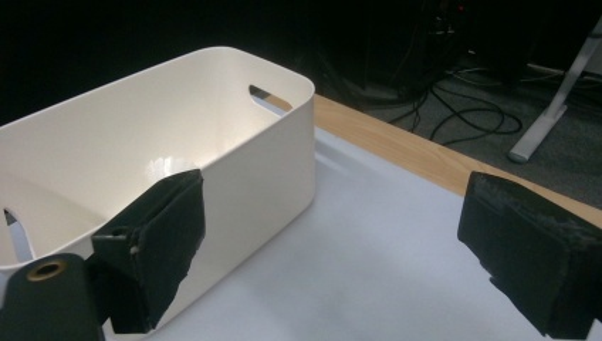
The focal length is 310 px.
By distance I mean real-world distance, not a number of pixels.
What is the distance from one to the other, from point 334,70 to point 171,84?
1.266m

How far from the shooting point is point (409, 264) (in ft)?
0.988

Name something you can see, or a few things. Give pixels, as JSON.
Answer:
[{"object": "bin", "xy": [234, 142]}]

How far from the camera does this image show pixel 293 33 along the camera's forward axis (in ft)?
4.850

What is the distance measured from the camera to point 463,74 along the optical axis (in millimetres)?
1741

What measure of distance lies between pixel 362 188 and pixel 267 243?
0.133 m

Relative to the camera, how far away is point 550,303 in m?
0.063

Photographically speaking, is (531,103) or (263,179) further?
(531,103)

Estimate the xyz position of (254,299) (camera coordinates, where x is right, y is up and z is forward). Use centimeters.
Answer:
(-4.3, -12.1, 29.0)

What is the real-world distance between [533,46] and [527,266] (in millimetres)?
1572

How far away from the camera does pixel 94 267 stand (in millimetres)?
62

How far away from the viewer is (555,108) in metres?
1.321

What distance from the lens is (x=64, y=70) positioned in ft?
3.270

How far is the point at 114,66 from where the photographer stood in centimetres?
108.5

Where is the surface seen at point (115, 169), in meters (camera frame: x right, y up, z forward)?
(-0.207, 0.000, 0.345)

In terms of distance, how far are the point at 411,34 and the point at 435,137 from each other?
45.8 cm

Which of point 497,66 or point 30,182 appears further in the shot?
point 497,66

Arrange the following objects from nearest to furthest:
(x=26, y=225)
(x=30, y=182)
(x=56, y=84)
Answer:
(x=26, y=225)
(x=30, y=182)
(x=56, y=84)
